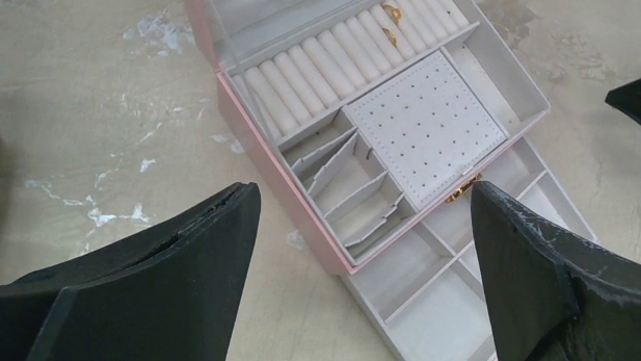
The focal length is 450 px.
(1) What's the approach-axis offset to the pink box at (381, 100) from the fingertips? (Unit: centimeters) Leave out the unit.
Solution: 16.7
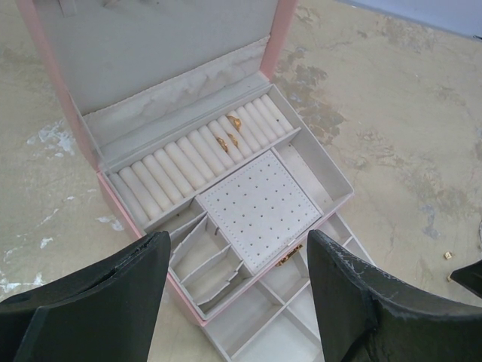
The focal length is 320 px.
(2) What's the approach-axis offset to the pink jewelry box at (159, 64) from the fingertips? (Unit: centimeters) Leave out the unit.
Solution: 17.8
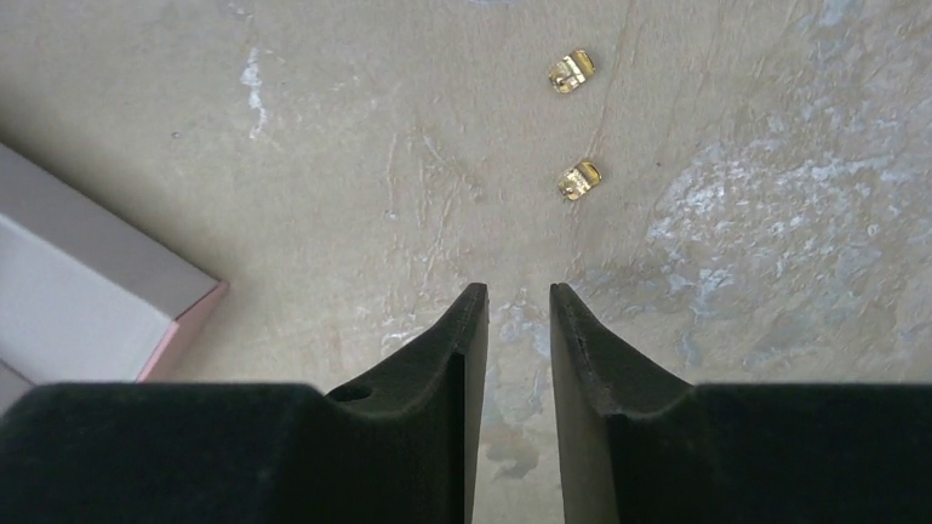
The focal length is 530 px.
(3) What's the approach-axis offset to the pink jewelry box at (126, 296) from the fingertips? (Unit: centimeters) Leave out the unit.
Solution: 1.1
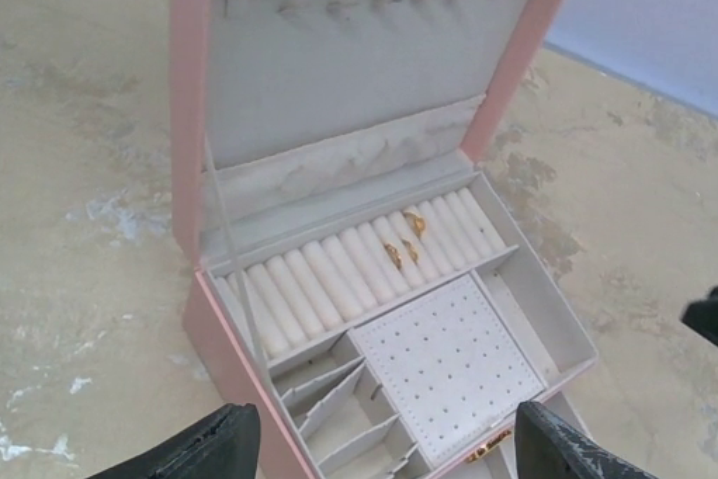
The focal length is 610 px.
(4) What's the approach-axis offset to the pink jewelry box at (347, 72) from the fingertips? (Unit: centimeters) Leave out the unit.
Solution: 22.4
